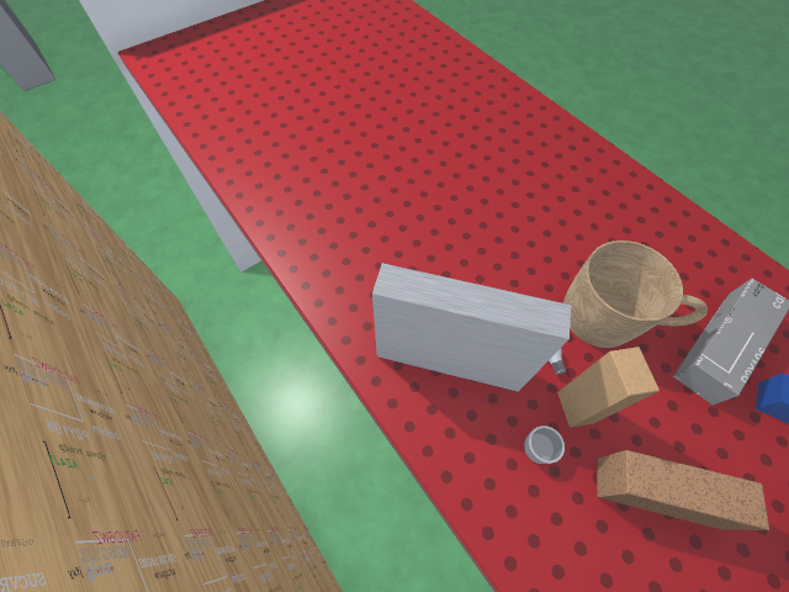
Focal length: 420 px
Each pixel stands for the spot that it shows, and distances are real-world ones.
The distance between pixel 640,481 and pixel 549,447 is 8.5 cm.
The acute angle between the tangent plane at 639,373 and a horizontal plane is 0°.
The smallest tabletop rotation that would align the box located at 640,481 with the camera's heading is 77°.
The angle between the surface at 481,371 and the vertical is 0°.
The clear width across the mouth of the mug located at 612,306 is 9.1 cm.
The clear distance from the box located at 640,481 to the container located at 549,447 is 4.1 cm.
